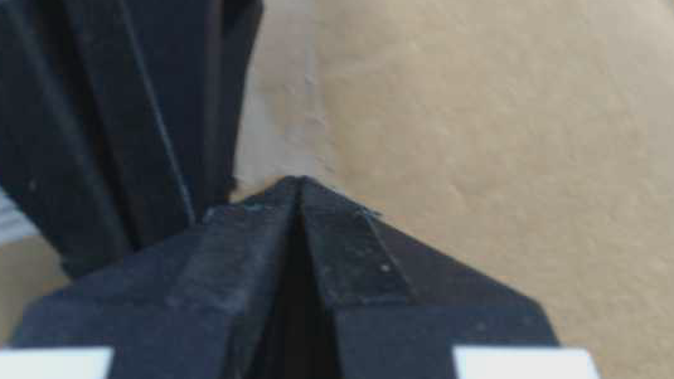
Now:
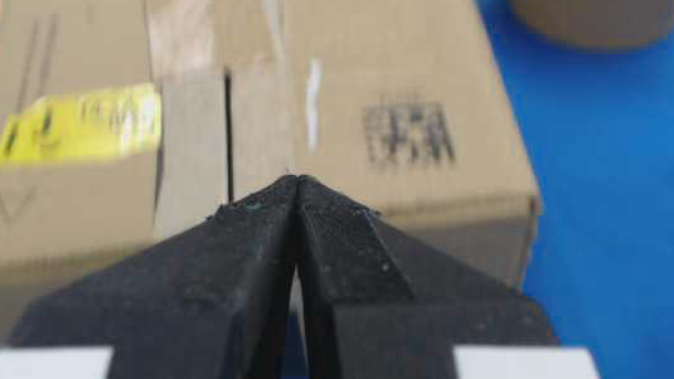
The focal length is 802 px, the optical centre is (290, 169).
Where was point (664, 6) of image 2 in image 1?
out of view
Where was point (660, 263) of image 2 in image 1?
out of view
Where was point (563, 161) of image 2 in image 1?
out of view
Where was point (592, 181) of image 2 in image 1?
out of view
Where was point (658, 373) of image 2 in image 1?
out of view
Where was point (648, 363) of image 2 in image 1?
out of view
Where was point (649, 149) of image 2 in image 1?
out of view
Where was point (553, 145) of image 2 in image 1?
out of view
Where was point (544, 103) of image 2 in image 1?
out of view
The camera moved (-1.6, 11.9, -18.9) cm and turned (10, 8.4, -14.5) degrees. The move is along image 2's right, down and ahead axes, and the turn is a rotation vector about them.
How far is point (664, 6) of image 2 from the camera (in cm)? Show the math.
In image 1: out of view, so can't triangulate
Depth ≈ 42.8 cm
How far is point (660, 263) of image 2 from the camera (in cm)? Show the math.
In image 1: out of view, so can't triangulate
Depth ≈ 35.0 cm
